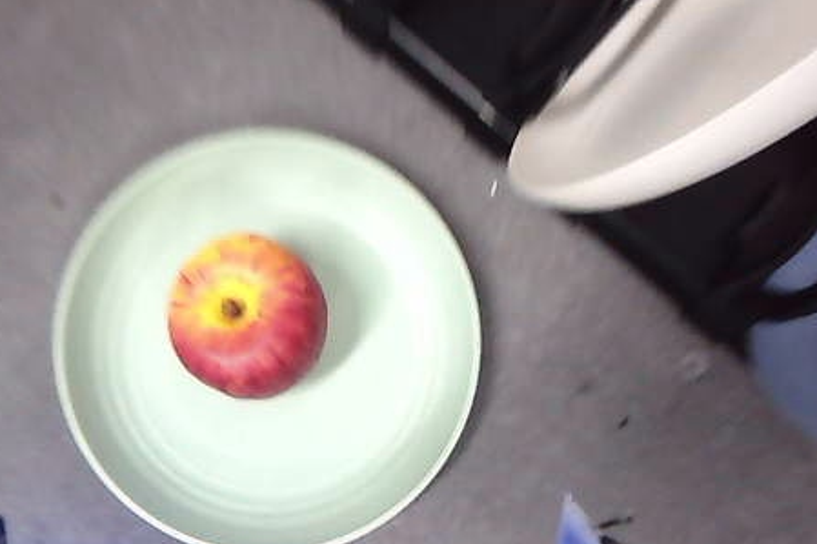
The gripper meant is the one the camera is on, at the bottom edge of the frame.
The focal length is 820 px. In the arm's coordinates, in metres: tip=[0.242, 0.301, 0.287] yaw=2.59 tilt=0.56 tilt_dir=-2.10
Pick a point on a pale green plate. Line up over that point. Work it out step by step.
Pale green plate: pixel (297, 472)
Going straight down, the gripper lands at: (291, 540)
Offset right in the image ≈ 0.003 m
Offset up in the image ≈ 0.032 m
Image right, in the arm's axes = (cos(yaw), sin(yaw)) = (cos(2.59), sin(2.59)) = (-0.852, 0.524)
Image up, in the arm's axes = (-sin(yaw), cos(yaw)) = (-0.524, -0.852)
Move = offset right · image right + offset up · image up = 0.003 · (-0.852, 0.524) + 0.032 · (-0.524, -0.852) = (-0.019, -0.026) m
New position = tip + move = (0.242, 0.301) + (-0.019, -0.026) = (0.223, 0.275) m
Length of the move = √((-0.019)² + (-0.026)²) = 0.032 m
Lined up before the move (within 0.02 m)? 0.032 ≥ 0.02, so no
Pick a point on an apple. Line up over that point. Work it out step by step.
Apple: pixel (248, 304)
Going straight down, the gripper lands at: (291, 540)
Offset right in the image ≈ -0.019 m
Offset up in the image ≈ 0.096 m
Image right, in the arm's axes = (cos(yaw), sin(yaw)) = (cos(2.59), sin(2.59)) = (-0.852, 0.524)
Image up, in the arm's axes = (-sin(yaw), cos(yaw)) = (-0.524, -0.852)
Move = offset right · image right + offset up · image up = -0.019 · (-0.852, 0.524) + 0.096 · (-0.524, -0.852) = (-0.034, -0.092) m
New position = tip + move = (0.242, 0.301) + (-0.034, -0.092) = (0.208, 0.209) m
Length of the move = √((-0.034)² + (-0.092)²) = 0.098 m
Lined up before the move (within 0.02 m)? 0.098 ≥ 0.02, so no
